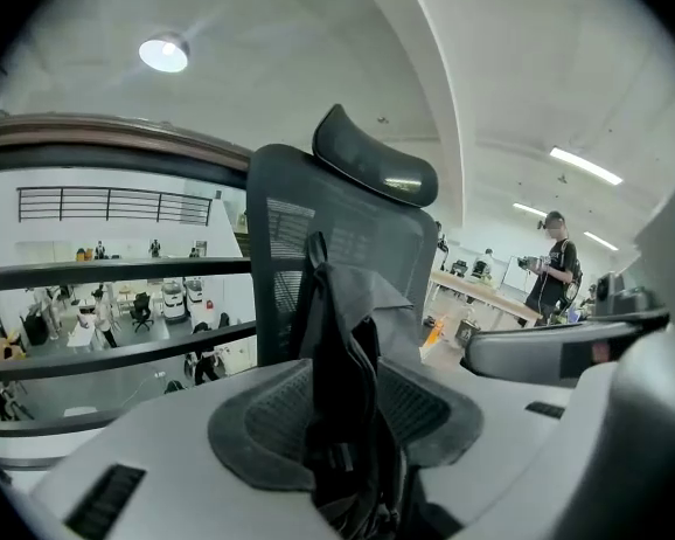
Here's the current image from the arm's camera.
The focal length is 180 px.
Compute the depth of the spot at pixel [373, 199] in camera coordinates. Looks like 388 millimetres.
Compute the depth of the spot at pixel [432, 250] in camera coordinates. Looks like 495 millimetres.
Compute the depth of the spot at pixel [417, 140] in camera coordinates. Looks like 3163 millimetres.
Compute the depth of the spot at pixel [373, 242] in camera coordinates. Looks like 397 millimetres.
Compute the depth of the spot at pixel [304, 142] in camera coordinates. Looks like 4224 millimetres.
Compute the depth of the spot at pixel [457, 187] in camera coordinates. Looks like 2426 millimetres.
